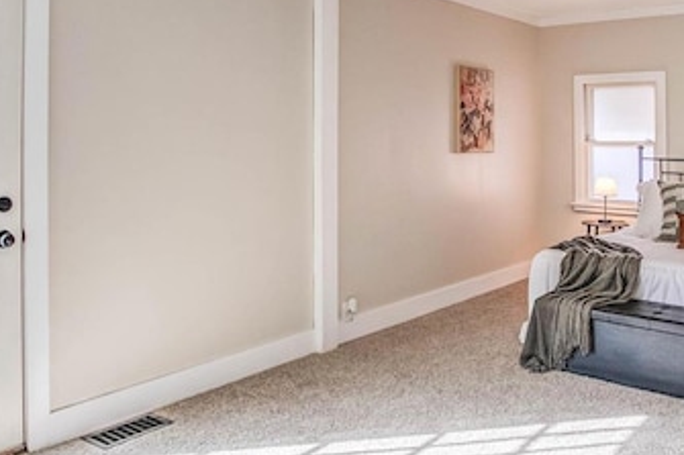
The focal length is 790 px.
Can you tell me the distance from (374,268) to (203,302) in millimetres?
1554

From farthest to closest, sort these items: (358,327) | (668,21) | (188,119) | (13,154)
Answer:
1. (668,21)
2. (358,327)
3. (188,119)
4. (13,154)

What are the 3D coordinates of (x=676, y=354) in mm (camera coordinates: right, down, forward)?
(1735, 655, 3951)

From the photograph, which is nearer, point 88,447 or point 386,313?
point 88,447

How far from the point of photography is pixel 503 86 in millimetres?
6901

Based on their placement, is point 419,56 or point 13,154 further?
point 419,56

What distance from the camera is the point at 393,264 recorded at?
5.69 m

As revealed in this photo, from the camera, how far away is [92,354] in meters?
3.80

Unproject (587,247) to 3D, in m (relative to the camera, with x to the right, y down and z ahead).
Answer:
(1.56, 0.13, 4.94)

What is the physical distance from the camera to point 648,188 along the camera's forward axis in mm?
5897

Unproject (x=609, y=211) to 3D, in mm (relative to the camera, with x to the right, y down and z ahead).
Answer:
(2419, -147, 7019)

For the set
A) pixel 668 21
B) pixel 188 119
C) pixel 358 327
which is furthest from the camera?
pixel 668 21

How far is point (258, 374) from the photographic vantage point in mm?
4580

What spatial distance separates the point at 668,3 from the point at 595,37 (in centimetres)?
77

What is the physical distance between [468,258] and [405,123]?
139cm

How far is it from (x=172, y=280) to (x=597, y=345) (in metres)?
2.32

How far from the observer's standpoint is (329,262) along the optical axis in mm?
5049

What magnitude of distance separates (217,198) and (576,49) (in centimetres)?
417

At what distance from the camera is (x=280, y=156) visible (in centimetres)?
477

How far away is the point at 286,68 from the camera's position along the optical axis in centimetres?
478

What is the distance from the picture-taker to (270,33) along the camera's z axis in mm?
4655

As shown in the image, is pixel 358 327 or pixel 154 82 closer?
pixel 154 82

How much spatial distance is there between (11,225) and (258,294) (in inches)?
60.7
